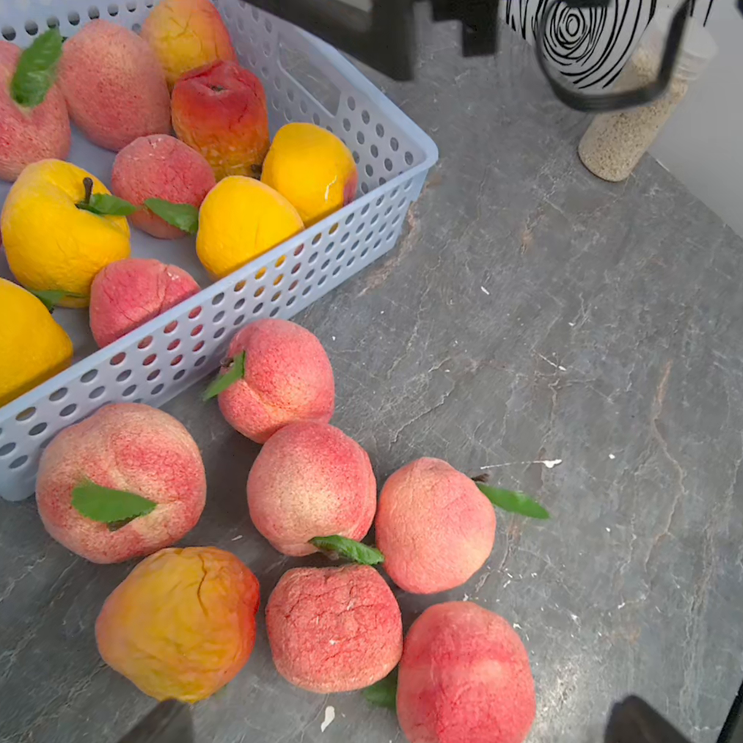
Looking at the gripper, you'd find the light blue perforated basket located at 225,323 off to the left in this shot.
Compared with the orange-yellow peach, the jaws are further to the right in the image.
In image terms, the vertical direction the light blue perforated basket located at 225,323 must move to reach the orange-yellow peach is down.
